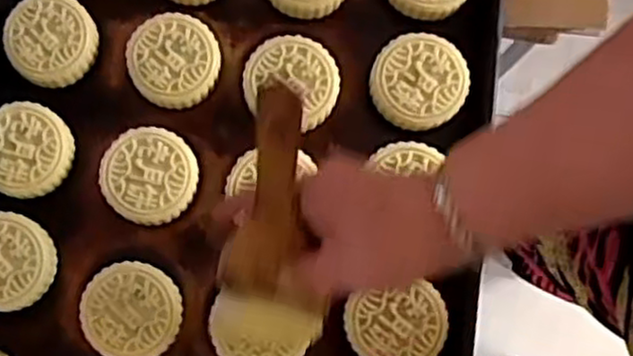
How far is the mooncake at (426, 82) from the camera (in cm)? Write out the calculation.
Edges: (368, 82), (470, 82)
Physical span ≈ 7.8 cm
Span in the image = 470 - 368 = 102 px
Focal length ≈ 720 px
Depth = focal length × physical span / span in the image = 720 × 7.8 / 102 = 55.1 cm
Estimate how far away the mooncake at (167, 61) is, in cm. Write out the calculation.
Edges: (171, 12), (171, 110)
Physical span ≈ 7.6 cm
Span in the image = 110 - 12 = 98 px
Depth = focal length × physical span / span in the image = 720 × 7.6 / 98 = 55.8 cm
